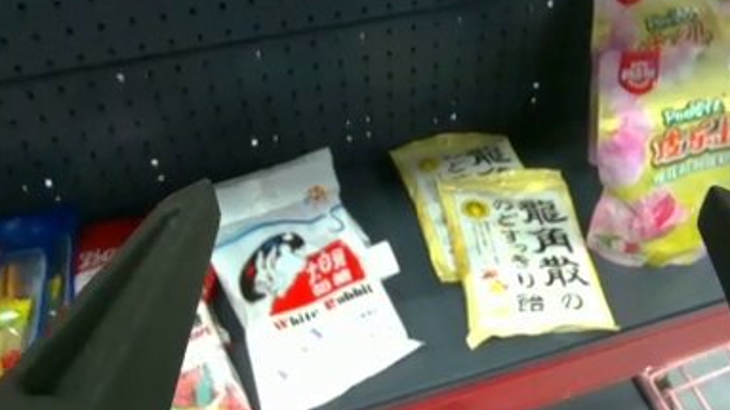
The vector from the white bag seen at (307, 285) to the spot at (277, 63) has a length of twenty-one centimetres.
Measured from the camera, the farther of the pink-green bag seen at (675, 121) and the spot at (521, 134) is the spot at (521, 134).
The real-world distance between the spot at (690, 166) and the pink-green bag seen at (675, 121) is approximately five centimetres.
